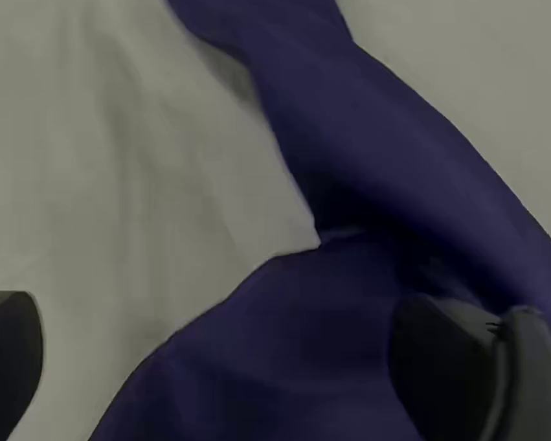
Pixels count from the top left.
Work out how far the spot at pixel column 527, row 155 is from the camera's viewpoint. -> That's 233 mm.
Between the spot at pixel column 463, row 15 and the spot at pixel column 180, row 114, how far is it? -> Roughly 283 mm in a straight line.
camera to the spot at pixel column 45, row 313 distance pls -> 161 mm, roughly.
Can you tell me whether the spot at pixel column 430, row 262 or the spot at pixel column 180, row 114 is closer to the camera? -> The spot at pixel column 430, row 262 is nearer.
